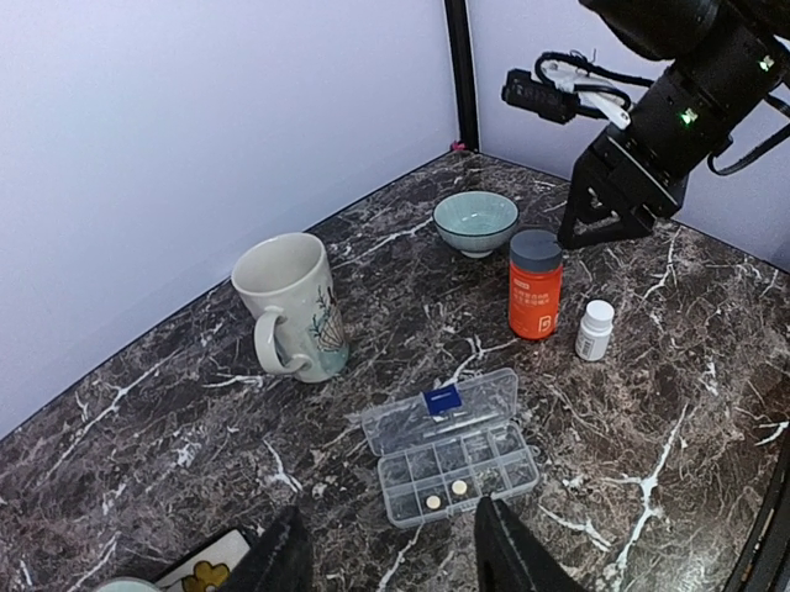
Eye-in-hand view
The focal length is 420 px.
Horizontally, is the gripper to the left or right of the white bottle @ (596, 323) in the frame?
left

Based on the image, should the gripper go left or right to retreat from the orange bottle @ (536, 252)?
left

